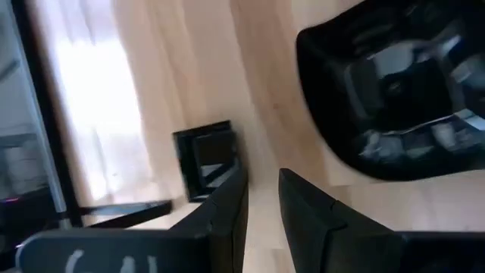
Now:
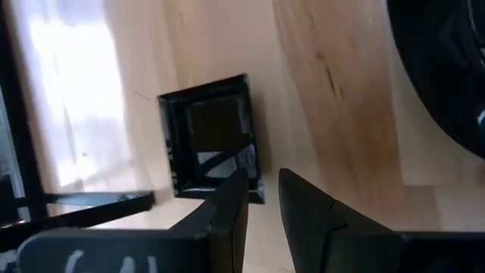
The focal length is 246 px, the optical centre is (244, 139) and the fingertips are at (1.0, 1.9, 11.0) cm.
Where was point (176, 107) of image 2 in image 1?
[186, 139]
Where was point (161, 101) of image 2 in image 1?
[174, 135]
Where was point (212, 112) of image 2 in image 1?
[210, 144]
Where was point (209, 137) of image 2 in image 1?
[210, 158]
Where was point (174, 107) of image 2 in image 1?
[185, 139]
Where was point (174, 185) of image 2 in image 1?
[187, 194]
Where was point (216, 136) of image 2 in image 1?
[215, 157]
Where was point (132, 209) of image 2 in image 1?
[157, 214]
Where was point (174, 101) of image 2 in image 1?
[184, 135]
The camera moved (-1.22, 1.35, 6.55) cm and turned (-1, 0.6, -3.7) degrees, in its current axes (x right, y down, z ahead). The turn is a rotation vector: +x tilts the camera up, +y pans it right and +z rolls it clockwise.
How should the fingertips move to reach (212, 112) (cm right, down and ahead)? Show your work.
Match in image 1: (210, 144)
Lens distortion: small
Corrected for the turn = (210, 144) rotated by (1, -0.6, 3.7) degrees = (207, 137)
Shift in y = 137 − 112 = 25 px
Pixels from centre = 137 − 139 = -2 px
Depth = (focal length × move down − pixels from centre × move ahead) ÷ shift = (246 × 1.35 − (-2) × 6.55) ÷ 25 = (332.1 − (-13.1)) ÷ 25 = 345.2 ÷ 25 = 13.8 cm
Right of the camera = (x − centre x) × depth ÷ focal length = (212 − 244) × 13.8 ÷ 246 = -1.8 cm
Down from the camera = (y − centre y) × depth ÷ focal length = (112 − 139) × 13.8 ÷ 246 = -1.5 cm
Offset = (right, down, depth) − fingertips = (-1.8, -1.5, 13.8) − (1.0, 1.9, 11.0) = (-2.8, -3.4, 2.8) cm
If I closed now, would that point be between the fingertips? no
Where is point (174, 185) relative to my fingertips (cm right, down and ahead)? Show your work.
Match in image 1: (187, 194)
Lens distortion: small
Corrected for the turn = (187, 194) rotated by (1, -0.6, 3.7) degrees = (181, 186)
Shift in x = 181 − 174 = 7 px, too small to triangulate
Depth by eye ≈ 15.0 cm
Right of the camera = (x − centre x) × depth ÷ focal length = (174 − 244) × 15.0 ÷ 246 = -4.3 cm
Down from the camera = (y − centre y) × depth ÷ focal length = (185 − 139) × 15.0 ÷ 246 = 2.8 cm
Offset = (right, down, depth) − fingertips = (-4.3, 2.8, 15.0) − (1.0, 1.9, 11.0) = (-5.3, 0.9, 4.0) cm
If I closed now, would that point be between the fingertips? no
